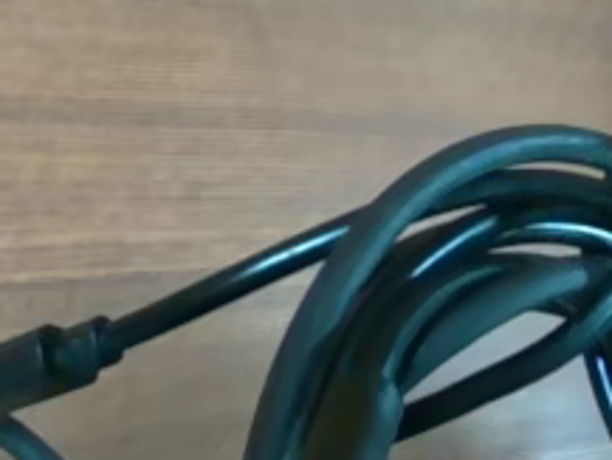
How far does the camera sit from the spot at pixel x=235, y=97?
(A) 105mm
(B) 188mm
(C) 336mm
(C)
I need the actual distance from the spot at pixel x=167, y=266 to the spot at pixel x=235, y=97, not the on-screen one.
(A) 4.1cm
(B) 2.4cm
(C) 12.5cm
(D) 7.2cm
(D)
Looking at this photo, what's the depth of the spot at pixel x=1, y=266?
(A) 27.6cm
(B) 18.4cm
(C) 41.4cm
(A)
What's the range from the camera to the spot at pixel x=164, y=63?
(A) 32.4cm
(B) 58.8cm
(A)
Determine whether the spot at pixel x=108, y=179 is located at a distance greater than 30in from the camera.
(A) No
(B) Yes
(A)
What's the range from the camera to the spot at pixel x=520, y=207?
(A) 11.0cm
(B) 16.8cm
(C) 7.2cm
(A)
